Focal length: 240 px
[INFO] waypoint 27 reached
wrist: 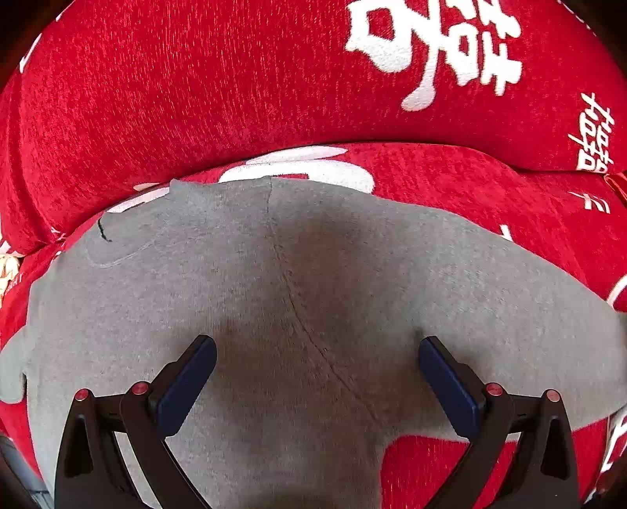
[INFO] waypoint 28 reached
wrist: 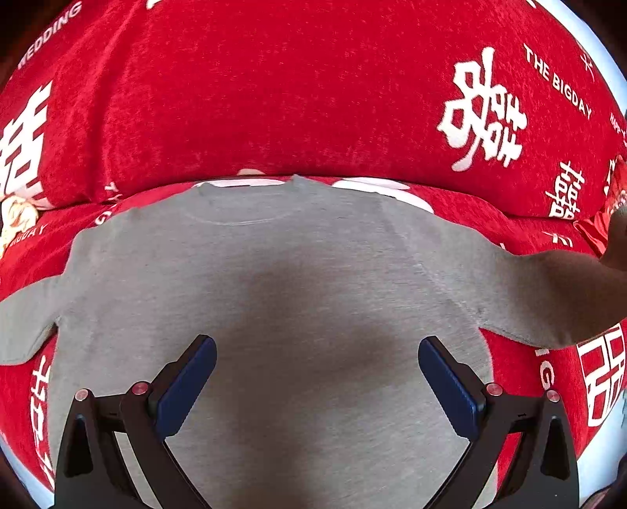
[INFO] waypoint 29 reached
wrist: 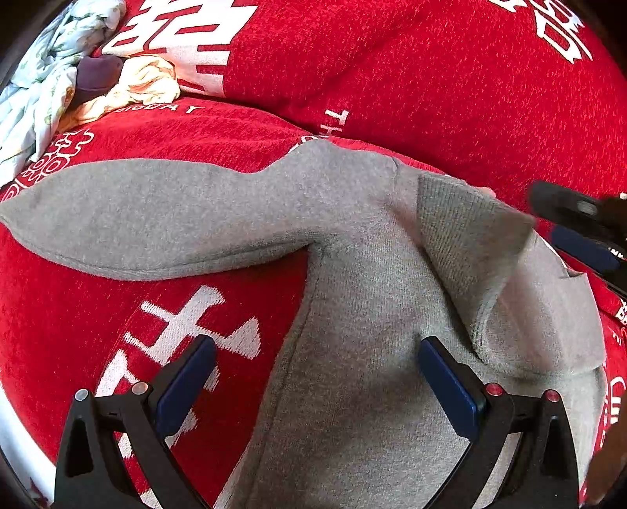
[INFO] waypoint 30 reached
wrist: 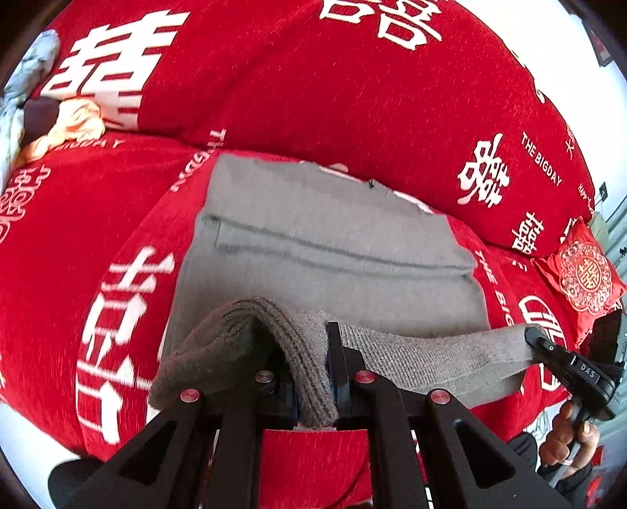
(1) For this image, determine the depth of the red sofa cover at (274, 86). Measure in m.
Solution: 0.321 m.
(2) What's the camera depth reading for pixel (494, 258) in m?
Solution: 0.524 m.
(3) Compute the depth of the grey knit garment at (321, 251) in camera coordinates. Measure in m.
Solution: 0.259 m.
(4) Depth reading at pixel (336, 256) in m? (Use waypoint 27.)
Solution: 0.141 m.
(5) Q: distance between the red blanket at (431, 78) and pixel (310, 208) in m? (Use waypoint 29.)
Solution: 0.236 m.
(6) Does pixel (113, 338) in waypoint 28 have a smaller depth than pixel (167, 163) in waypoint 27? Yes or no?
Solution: Yes.
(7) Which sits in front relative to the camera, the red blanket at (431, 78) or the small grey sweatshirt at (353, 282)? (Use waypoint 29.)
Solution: The small grey sweatshirt.
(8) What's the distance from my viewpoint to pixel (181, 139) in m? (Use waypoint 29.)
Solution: 0.213 m.
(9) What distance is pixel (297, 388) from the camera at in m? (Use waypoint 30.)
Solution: 0.079 m.
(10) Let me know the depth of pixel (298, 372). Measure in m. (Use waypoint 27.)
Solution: 0.110 m.
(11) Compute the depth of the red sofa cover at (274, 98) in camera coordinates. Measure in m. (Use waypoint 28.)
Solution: 0.216 m.
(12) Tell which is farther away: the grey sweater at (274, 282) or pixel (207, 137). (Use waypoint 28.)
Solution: Pixel (207, 137).
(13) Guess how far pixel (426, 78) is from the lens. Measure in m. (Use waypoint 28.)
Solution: 0.200 m.
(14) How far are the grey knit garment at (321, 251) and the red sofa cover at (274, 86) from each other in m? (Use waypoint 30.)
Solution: 0.305 m.
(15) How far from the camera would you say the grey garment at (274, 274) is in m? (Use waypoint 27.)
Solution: 0.139 m.
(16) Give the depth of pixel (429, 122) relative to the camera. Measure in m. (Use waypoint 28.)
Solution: 0.238 m.
